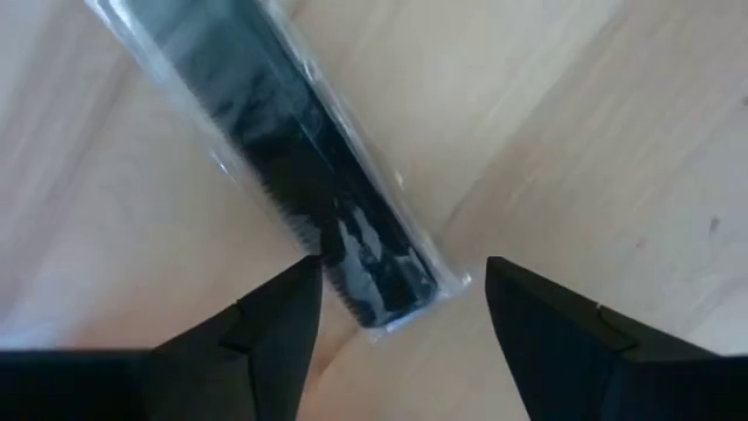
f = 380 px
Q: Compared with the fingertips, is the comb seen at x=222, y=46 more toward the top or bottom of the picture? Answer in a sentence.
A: The comb seen at x=222, y=46 is closer to the top edge than the fingertips.
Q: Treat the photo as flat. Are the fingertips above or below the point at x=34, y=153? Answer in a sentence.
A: In the photo, the fingertips are below the point at x=34, y=153.
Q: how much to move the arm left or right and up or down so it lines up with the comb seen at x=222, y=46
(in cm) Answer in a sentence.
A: Move 5.0 cm to the left and 6.1 cm up.
